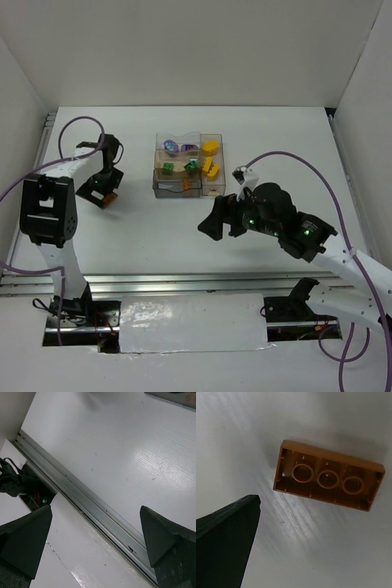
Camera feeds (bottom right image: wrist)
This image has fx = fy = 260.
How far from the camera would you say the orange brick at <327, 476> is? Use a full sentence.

The orange brick at <327, 476> lies at roughly 0.160 metres from the camera.

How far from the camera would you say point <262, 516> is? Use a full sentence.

Point <262, 516> lies at roughly 0.194 metres from the camera.

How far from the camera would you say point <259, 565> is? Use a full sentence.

Point <259, 565> lies at roughly 0.223 metres from the camera.

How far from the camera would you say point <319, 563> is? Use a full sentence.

Point <319, 563> lies at roughly 0.212 metres from the camera.

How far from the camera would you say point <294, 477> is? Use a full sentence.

Point <294, 477> lies at roughly 0.160 metres from the camera.

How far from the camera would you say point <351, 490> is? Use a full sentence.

Point <351, 490> lies at roughly 0.160 metres from the camera.

